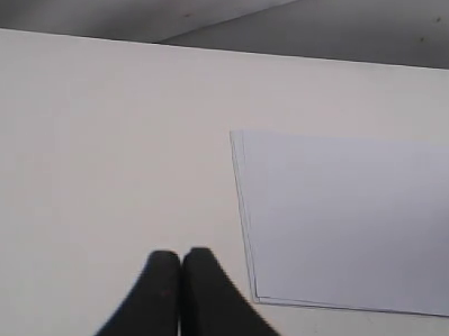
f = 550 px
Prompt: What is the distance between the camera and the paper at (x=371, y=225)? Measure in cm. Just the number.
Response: 42.0

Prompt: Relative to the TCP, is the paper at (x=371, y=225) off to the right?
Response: Yes.

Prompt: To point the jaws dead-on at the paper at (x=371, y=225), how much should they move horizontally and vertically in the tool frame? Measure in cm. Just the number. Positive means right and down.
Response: (14.6, 11.9)

